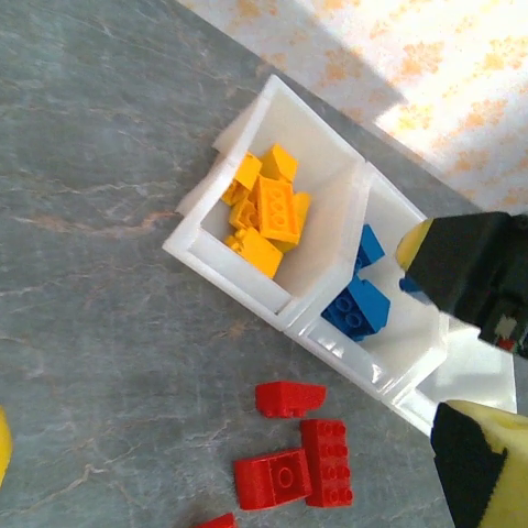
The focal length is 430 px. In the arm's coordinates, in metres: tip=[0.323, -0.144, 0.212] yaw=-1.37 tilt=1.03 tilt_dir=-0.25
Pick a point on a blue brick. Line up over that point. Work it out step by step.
Blue brick: pixel (358, 312)
Spot straight below the gripper: (16, 449)
Gap right in the picture ≈ 0.237 m
Gap up in the picture ≈ 0.105 m
Picture right, in the arm's axes = (cos(yaw), sin(yaw)) = (cos(-1.37), sin(-1.37)) = (0.199, -0.980)
Picture up, in the arm's axes = (-sin(yaw), cos(yaw)) = (0.980, 0.199)
Move = gap right * picture right + gap up * picture up = 0.237 * (0.199, -0.980) + 0.105 * (0.980, 0.199) = (0.150, -0.211) m
New position = tip + move = (0.323, -0.144) + (0.150, -0.211) = (0.473, -0.355) m
Length of the move = sqrt(0.150^2 + (-0.211)^2) = 0.259 m
Already lined up (within 0.02 m)? 0.259 >= 0.02, so no
